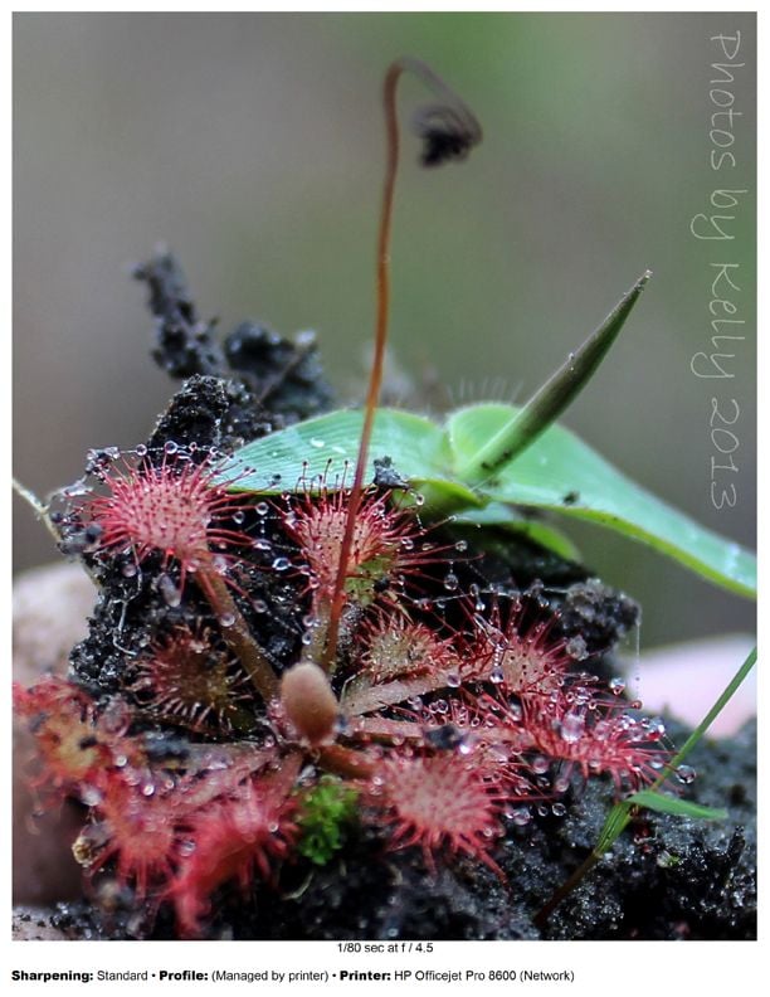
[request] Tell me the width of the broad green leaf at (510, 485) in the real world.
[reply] 0.7 centimeters
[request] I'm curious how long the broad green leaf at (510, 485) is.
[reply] 3.2 centimeters
